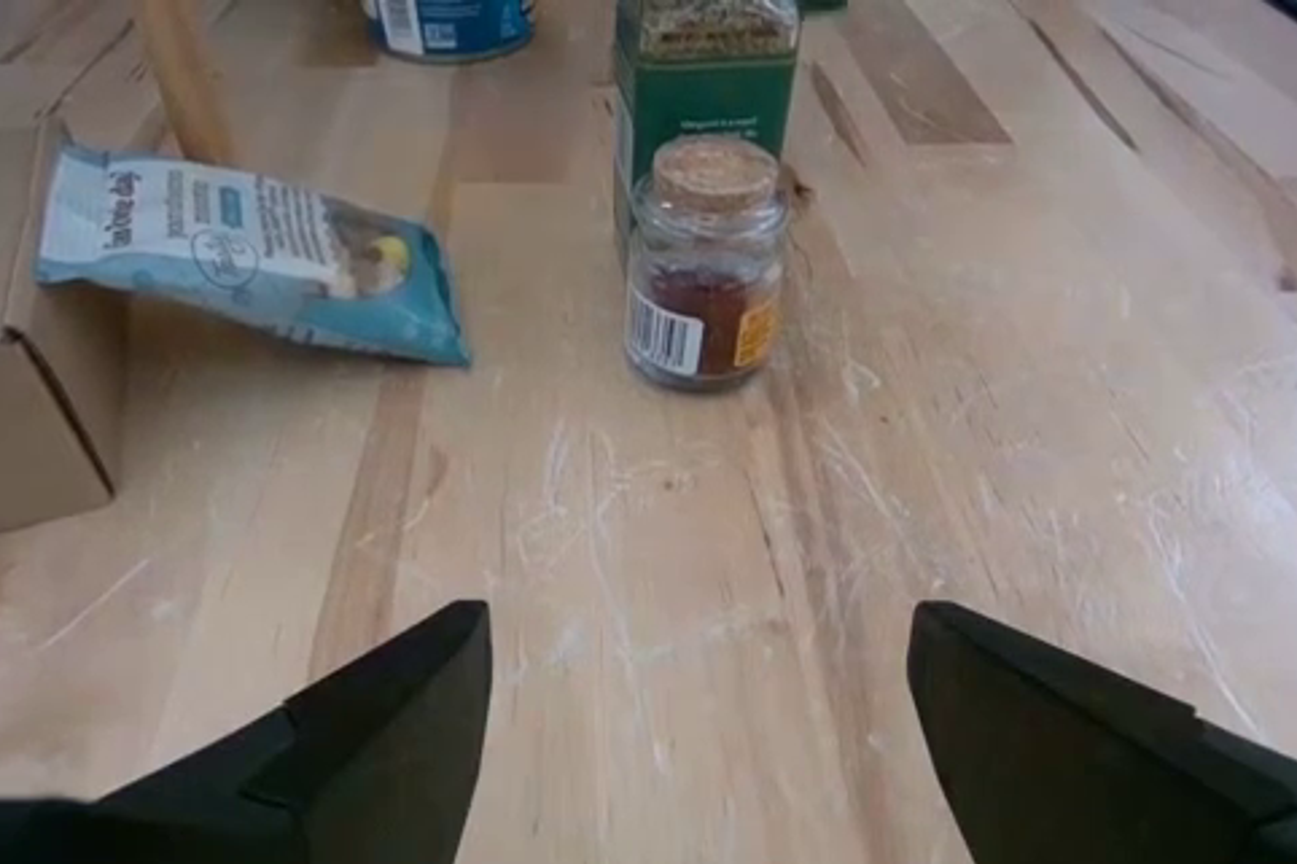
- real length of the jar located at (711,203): 6 centimetres.
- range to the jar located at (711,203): 21 centimetres.
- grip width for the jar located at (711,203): 4 centimetres.
